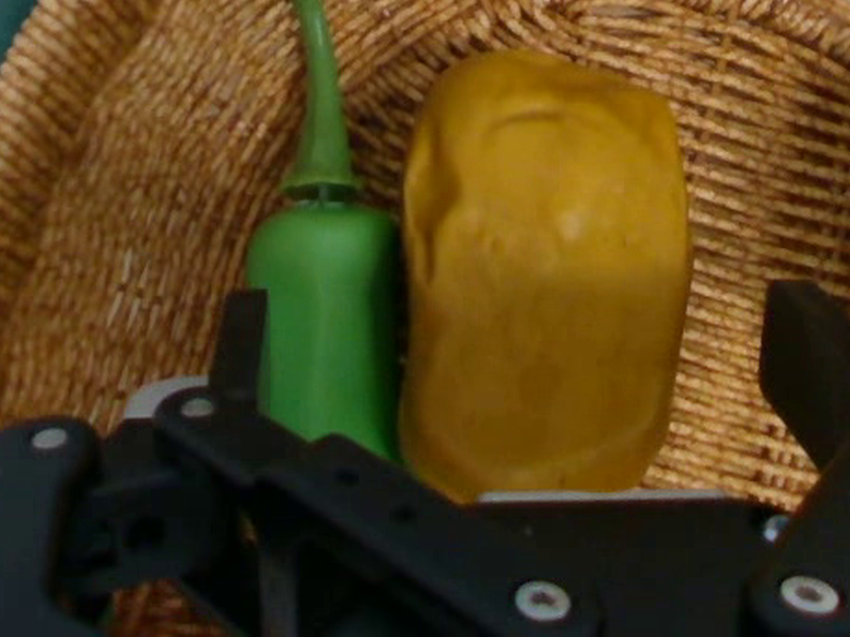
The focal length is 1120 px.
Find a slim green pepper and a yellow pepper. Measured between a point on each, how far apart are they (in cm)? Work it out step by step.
Slim green pepper: pixel (326, 306), depth ≈ 21.8 cm
Yellow pepper: pixel (547, 269), depth ≈ 19.8 cm
Offset in the image plane ≈ 4.0 cm
Depth offset = 21.8 - 19.8 = 2.0 cm
Distance = √(offset in the image plane² + depth offset²) = √(4.0² + 2.0²) = 4.5 cm
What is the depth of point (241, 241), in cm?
24.5
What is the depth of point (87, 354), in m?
0.23
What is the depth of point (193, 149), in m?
0.23
